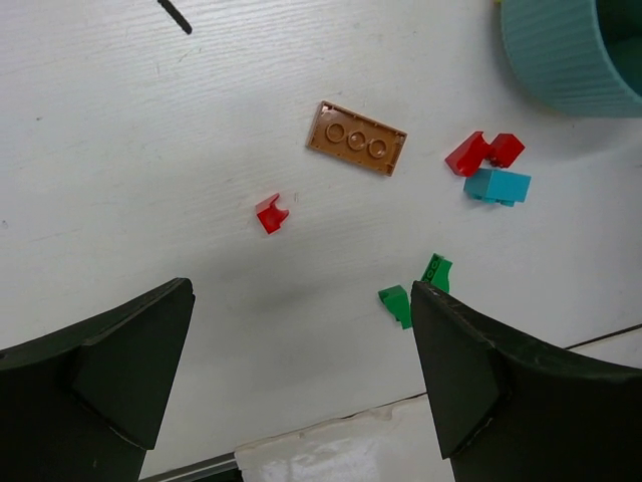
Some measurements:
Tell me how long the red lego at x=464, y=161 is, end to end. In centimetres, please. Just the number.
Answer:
3
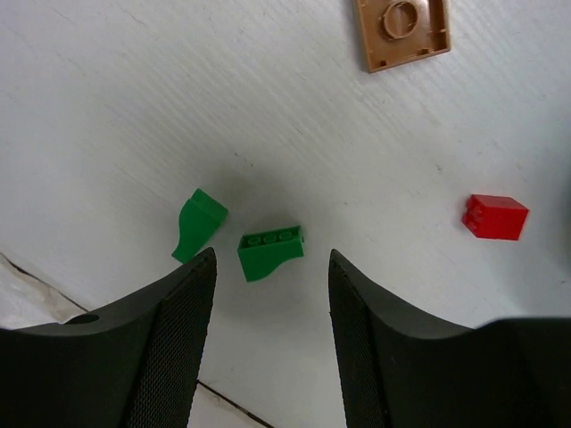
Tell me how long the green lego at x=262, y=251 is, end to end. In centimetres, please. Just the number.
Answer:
3
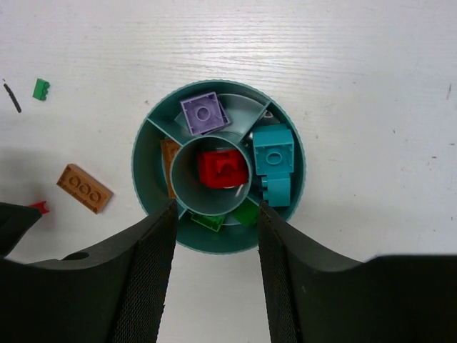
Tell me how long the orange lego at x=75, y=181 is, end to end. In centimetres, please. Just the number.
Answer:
7
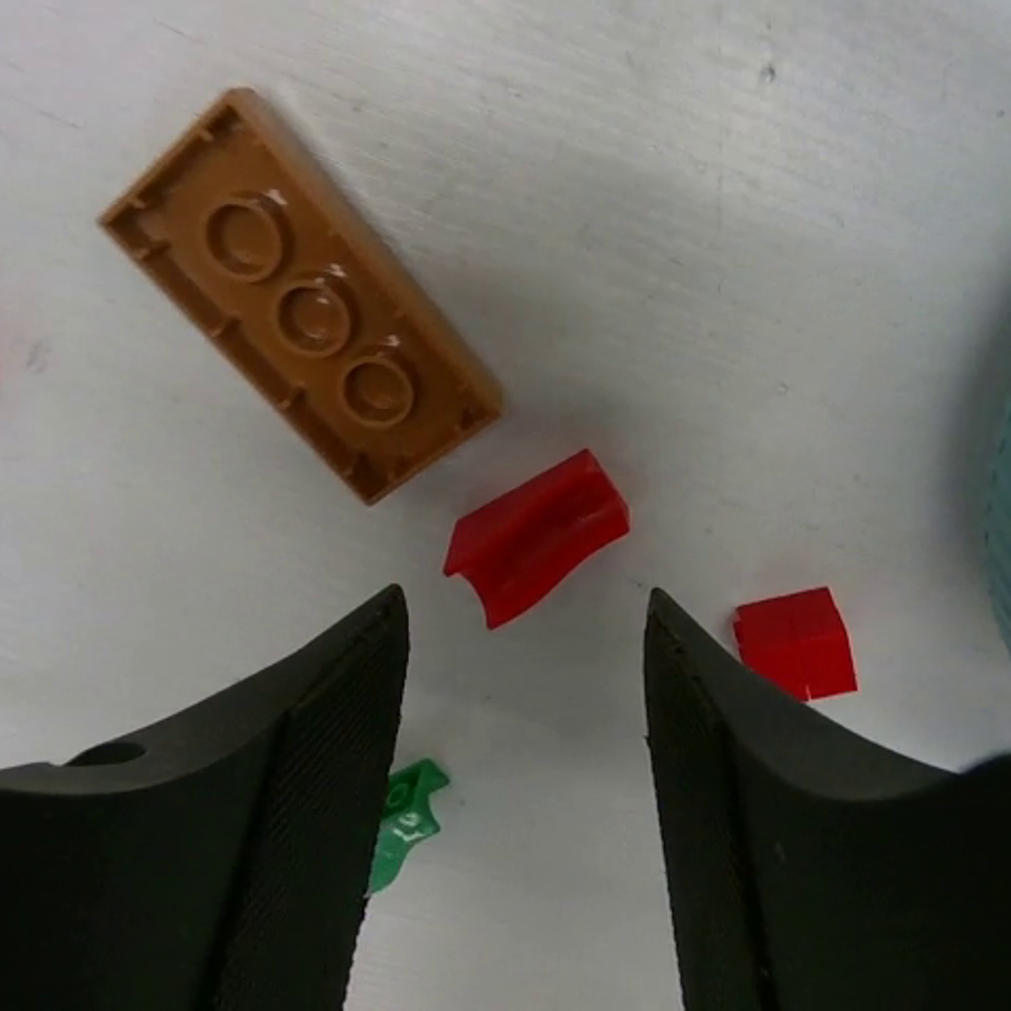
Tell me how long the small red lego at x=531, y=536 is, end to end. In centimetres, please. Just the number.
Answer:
3
